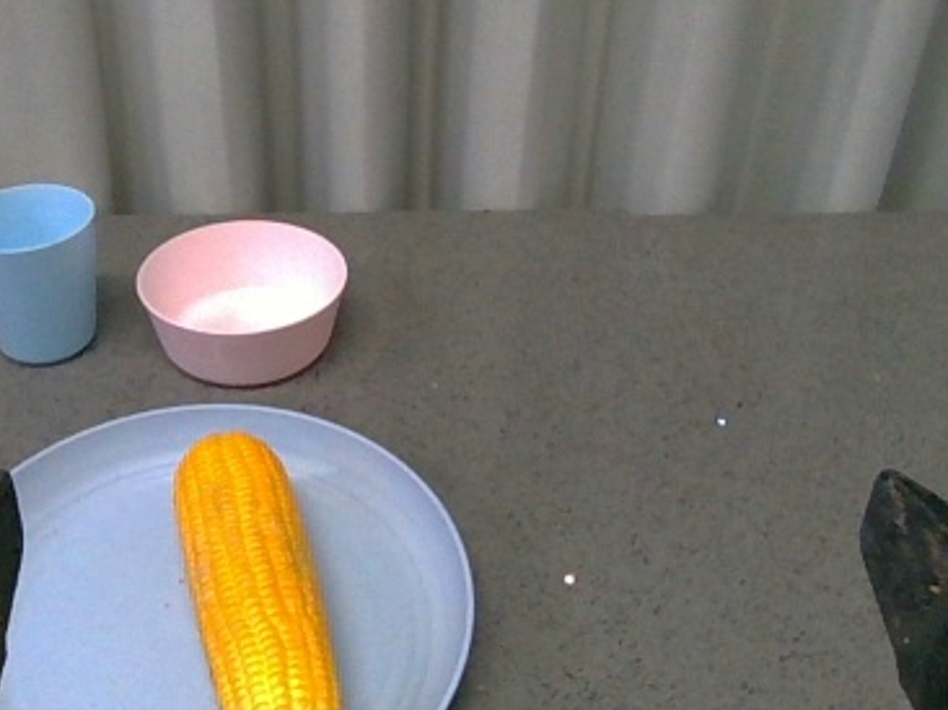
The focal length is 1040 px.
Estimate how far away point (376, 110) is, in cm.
72.4
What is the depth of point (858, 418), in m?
0.534
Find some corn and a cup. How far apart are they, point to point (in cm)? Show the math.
Corn: at (260, 605), depth ~ 37.6 cm
Cup: at (29, 273), depth ~ 55.0 cm
Difference across the image ~ 18.1 cm
Depth difference = 55.0 - 37.6 = 17.4 cm
Straight-line distance = sqrt(difference across the image**2 + depth difference**2) = sqrt(18.1**2 + 17.4**2) = 25.1 cm
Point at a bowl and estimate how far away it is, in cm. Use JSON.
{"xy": [244, 296], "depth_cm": 63.6}
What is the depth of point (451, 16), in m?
0.709
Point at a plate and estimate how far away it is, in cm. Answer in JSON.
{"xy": [387, 646], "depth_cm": 40.4}
